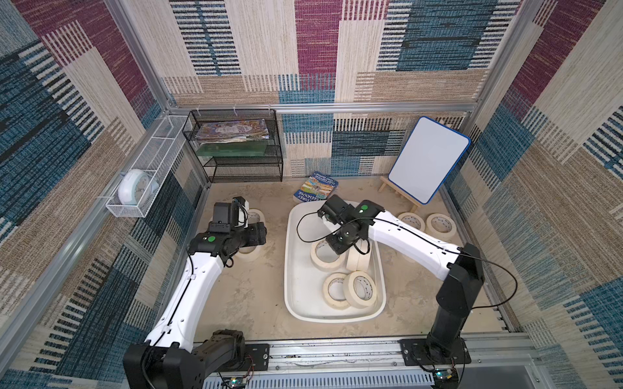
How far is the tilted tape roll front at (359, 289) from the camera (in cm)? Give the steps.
Opposite edges: (359, 270), (359, 308)
Real span ≈ 12.1 cm
Span in pixels = 308 - 270 = 38 px
Focal length ≈ 250 px
Depth = focal length * real span / span in pixels = 250 * 12.1 / 38 = 79.6 cm
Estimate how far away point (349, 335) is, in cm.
78.9
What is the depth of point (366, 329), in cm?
79.8
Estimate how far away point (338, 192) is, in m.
1.189
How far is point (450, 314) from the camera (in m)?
0.503
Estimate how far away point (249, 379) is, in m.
0.713
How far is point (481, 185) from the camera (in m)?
0.989
